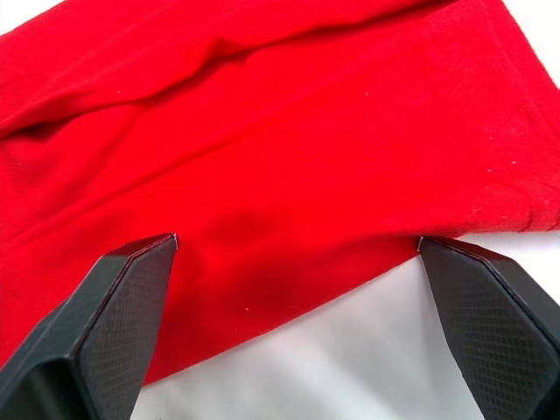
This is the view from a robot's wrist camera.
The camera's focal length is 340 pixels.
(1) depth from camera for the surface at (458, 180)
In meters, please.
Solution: 0.095
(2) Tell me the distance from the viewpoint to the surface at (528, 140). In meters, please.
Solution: 0.094
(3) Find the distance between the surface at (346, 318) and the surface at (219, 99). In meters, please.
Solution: 0.084
